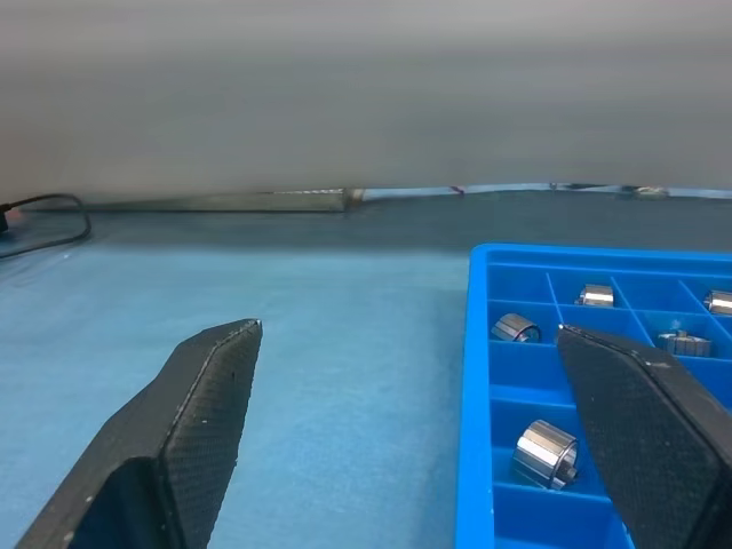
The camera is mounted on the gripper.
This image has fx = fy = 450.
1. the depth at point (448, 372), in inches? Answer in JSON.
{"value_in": 12.7}
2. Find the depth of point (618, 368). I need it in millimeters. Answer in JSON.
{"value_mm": 82}
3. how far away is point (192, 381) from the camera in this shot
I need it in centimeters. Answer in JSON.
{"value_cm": 7.3}
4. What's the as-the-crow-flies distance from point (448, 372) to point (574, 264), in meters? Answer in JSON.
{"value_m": 0.143}
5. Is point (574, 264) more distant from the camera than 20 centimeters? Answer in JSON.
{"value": true}
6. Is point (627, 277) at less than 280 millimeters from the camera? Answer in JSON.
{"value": false}
